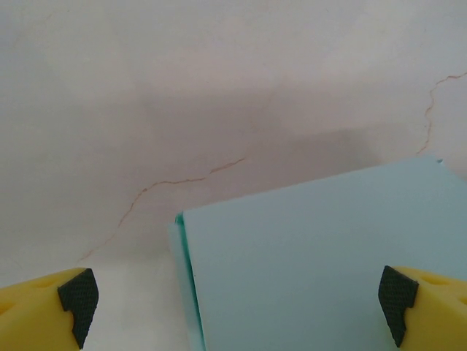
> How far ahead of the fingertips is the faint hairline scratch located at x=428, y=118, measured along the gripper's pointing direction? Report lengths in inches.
Around 5.9 in.
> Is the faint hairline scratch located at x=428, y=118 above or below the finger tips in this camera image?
Above.
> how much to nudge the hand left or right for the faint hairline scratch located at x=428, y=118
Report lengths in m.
Right 0.149 m.
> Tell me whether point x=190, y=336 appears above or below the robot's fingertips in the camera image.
Below.
